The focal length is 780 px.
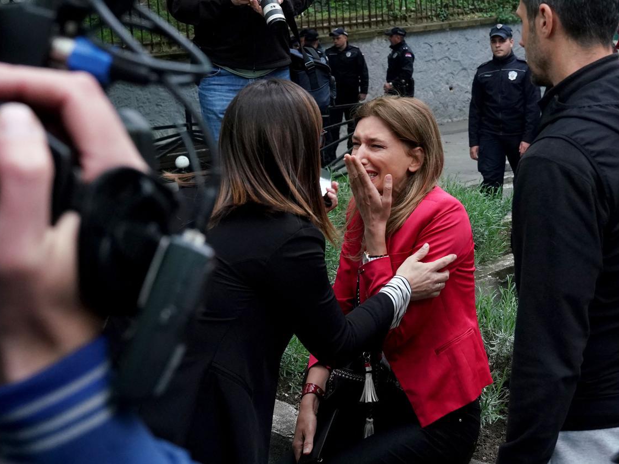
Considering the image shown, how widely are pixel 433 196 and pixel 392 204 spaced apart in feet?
0.53

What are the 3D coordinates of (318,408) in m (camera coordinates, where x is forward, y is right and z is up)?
(2.80, 0.03, -0.64)

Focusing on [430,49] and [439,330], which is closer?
[439,330]

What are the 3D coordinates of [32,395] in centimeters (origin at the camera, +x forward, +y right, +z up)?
(72, -26, -15)

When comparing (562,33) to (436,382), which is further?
(436,382)

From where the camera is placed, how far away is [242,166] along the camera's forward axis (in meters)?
2.30

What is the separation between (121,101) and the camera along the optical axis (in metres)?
9.45

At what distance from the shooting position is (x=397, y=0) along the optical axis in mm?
14487

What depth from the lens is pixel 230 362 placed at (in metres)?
2.12

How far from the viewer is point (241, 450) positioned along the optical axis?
6.88 ft

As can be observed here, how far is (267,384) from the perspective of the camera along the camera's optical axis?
7.37 feet

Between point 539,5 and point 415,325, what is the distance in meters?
1.13

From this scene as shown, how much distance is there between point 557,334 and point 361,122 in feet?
4.76

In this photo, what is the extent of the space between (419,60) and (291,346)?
38.3ft

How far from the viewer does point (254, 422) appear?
84.5 inches

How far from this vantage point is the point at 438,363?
2.66 meters

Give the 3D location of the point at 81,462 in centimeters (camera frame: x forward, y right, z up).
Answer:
(75, -22, -22)

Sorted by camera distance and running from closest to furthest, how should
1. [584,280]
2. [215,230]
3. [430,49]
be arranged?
[584,280]
[215,230]
[430,49]

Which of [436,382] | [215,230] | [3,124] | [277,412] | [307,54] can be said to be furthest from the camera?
[307,54]

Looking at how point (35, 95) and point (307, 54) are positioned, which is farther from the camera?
point (307, 54)

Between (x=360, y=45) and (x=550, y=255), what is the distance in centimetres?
1232

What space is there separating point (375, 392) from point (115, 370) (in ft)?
6.62

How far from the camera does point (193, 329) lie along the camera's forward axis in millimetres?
2104
